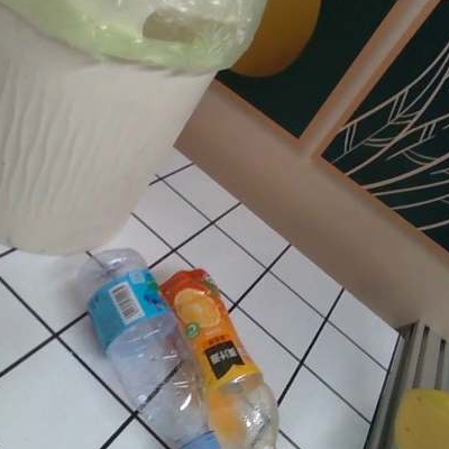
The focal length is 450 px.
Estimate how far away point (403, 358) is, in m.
0.607
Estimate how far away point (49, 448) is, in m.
0.336
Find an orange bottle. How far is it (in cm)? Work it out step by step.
Location: (225, 374)
Opposite edges: (206, 387), (256, 365)
Span in the image = sqrt((256 - 206)^2 + (387 - 365)^2) = 55 px
Actual span: about 4.9 cm
Distance = focal length * actual span / span in the image = 450 * 4.9 / 55 = 40.1 cm
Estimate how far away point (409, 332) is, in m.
0.673
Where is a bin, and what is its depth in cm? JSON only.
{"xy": [52, 134], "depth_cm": 34.7}
